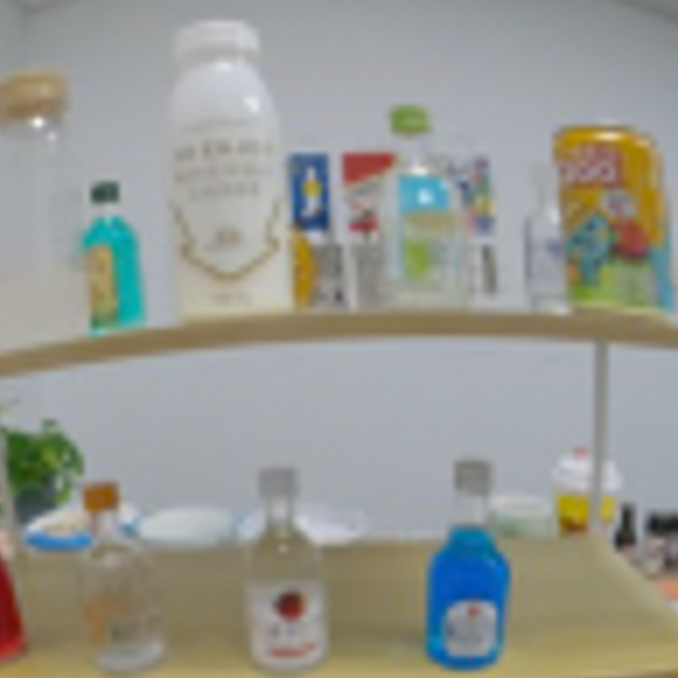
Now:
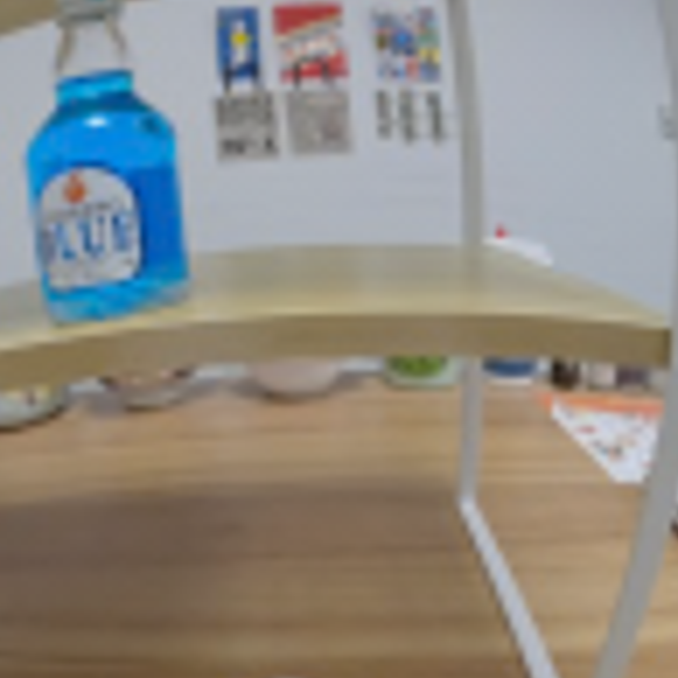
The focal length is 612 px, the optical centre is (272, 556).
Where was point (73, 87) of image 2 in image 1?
[465, 538]
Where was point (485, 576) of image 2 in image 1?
out of view
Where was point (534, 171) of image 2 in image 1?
hidden
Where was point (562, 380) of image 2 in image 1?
hidden
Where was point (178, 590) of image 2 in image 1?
out of view
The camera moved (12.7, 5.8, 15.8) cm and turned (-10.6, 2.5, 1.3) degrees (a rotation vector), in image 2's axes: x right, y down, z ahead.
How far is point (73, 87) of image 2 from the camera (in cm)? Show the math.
In image 1: (465, 538)
Lens distortion: too large to triangulate
Estimated depth: about 11.3 cm
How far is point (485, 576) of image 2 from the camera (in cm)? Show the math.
In image 1: out of view, so can't triangulate
Estimated depth: about 30.4 cm
